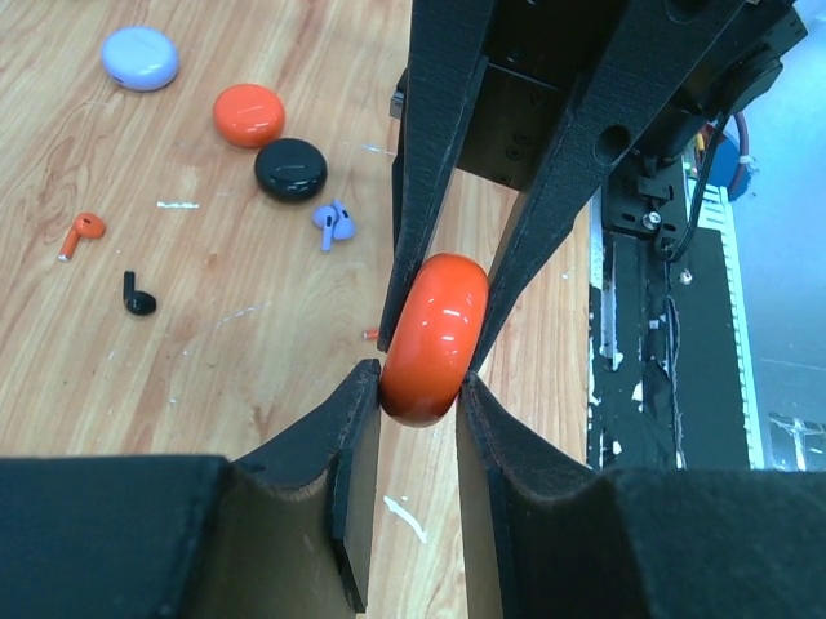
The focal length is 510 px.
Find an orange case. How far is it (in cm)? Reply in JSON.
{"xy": [431, 338], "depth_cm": 12.0}
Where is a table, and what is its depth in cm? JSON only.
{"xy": [194, 374], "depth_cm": 29.7}
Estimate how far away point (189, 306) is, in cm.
31.2
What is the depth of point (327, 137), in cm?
38.0
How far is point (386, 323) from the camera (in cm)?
15.2
